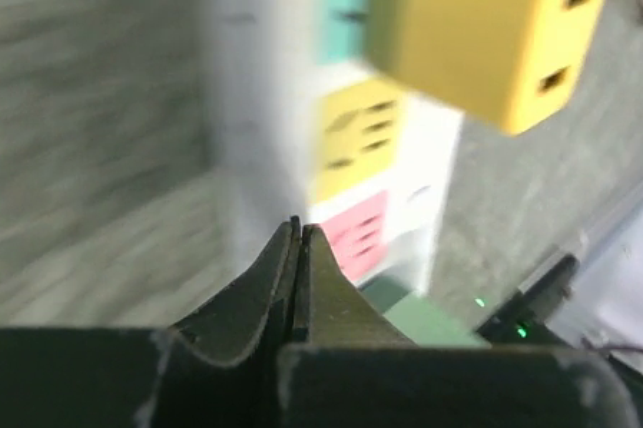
The socket at pixel (257, 37) is to the right of the end effector, true? Format: JSON -> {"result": false}
From the camera, how far is the socket at pixel (257, 37)? (Unit: centimeters) Format: JSON -> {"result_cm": 13.2}
